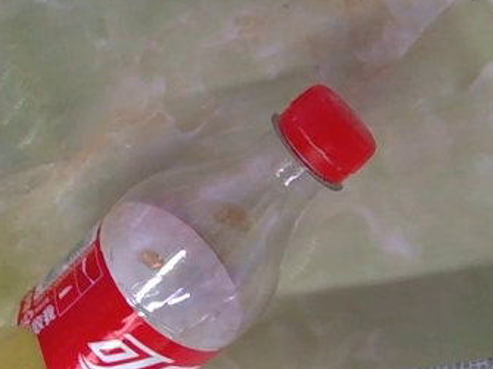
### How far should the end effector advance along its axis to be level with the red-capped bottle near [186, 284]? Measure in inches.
3.0 in more.

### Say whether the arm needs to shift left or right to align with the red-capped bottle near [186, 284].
Left, judging by the image.

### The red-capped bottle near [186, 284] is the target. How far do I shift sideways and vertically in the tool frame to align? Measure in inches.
It's 1.6 in to the left and 2.0 in down.

